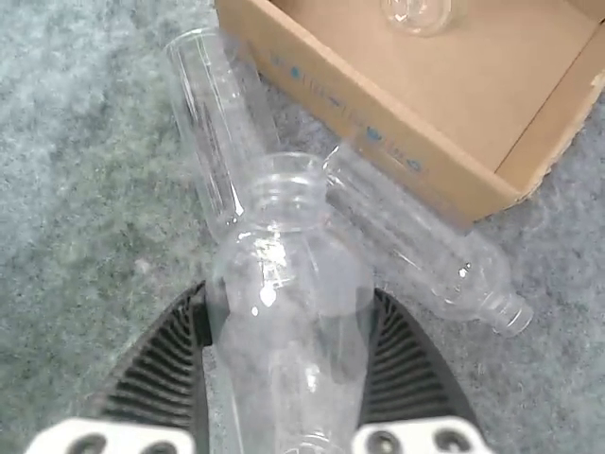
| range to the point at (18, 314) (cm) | 19.4 |
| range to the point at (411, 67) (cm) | 23.4 |
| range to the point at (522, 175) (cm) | 17.9 |
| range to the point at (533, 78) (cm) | 23.9 |
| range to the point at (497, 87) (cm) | 23.6 |
